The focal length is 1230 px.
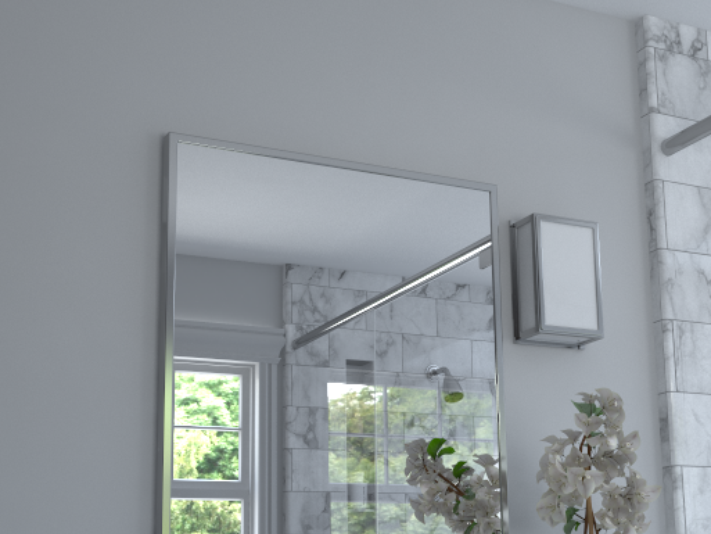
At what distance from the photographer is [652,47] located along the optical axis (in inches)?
112

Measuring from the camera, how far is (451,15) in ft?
8.75

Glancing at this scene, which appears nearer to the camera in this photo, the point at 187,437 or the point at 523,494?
the point at 187,437

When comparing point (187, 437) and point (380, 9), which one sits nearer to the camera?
point (187, 437)

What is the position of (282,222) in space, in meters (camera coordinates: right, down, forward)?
(-0.14, -0.08, 2.35)

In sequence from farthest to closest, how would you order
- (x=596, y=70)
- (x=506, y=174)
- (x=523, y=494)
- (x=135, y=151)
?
(x=596, y=70)
(x=506, y=174)
(x=523, y=494)
(x=135, y=151)

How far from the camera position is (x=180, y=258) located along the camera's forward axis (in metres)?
2.24

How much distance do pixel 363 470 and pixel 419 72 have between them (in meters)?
0.85

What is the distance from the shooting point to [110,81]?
7.56ft

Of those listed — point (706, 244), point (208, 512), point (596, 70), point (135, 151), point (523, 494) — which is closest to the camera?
point (208, 512)

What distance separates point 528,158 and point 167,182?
2.67 feet

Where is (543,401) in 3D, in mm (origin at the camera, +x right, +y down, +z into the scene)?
(391, 279, 2521)

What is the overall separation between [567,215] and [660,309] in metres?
0.30

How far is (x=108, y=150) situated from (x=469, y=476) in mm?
907

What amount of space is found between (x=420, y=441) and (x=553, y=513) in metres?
0.30

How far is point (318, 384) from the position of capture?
7.52 feet

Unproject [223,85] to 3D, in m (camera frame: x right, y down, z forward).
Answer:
(-0.25, -0.34, 2.40)

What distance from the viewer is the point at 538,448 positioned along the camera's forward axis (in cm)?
249

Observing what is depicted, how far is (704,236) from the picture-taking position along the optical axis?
20.9ft

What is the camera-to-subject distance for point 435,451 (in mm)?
2357

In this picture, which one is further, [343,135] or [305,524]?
[343,135]

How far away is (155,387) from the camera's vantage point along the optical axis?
2192 millimetres

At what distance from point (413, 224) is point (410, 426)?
409 millimetres
